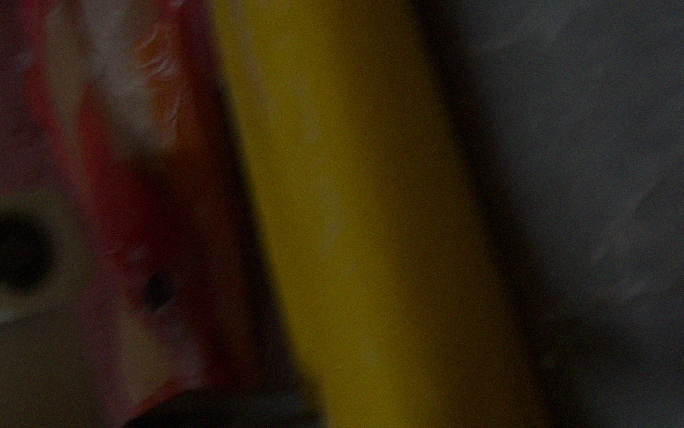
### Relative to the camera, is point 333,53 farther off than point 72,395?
No

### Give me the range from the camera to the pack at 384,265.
8.9cm

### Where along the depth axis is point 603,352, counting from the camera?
7.8cm

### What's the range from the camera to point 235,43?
13.7cm

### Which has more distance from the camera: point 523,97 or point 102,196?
Point 102,196

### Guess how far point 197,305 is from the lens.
28.3cm

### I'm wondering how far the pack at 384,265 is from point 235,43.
7.0cm

